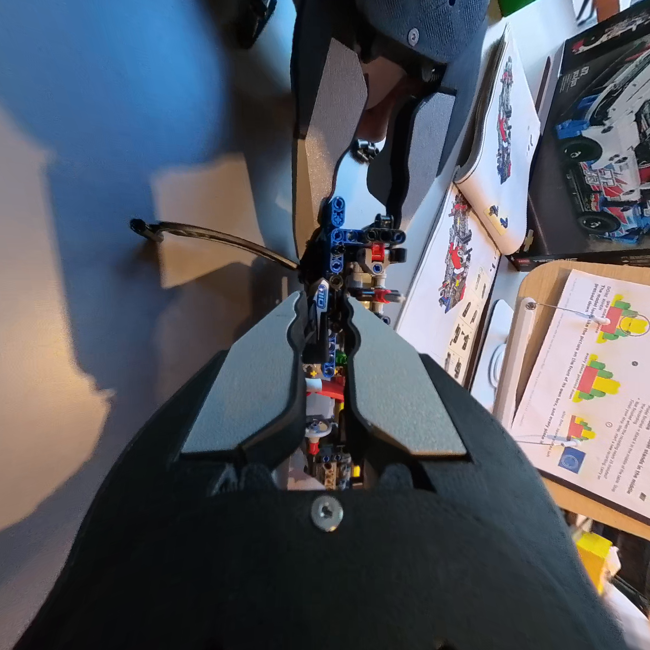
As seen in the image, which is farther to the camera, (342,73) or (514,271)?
(514,271)

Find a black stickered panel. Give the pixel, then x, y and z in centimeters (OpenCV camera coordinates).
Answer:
(321,298), at (-0.2, -1.4, 14.4)

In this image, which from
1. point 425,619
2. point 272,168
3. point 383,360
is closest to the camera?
point 425,619

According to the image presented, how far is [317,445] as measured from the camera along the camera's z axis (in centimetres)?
18.2

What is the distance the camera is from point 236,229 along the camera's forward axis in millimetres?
205

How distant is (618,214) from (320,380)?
0.55 meters

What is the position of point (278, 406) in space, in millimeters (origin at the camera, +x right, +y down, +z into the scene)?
(-13, 22, 75)

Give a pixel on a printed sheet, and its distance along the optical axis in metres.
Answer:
(591, 380), 0.373 metres

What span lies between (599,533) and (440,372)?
8.098 ft

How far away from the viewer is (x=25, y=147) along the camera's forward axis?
0.452ft

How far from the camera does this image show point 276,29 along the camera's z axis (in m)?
0.20

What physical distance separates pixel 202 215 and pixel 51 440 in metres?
0.16

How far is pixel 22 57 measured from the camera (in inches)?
5.26

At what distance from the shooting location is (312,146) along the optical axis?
0.453 ft

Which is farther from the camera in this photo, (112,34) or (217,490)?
(112,34)

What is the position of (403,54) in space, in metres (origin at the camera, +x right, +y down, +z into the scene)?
(0.039, -0.134, 0.135)

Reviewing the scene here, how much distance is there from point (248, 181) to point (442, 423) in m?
0.21

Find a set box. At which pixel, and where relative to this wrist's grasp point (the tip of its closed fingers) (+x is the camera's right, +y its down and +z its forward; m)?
[605,133], offset (0.467, -0.304, 0.301)

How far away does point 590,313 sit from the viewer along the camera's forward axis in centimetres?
37.9

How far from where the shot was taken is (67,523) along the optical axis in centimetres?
16.5
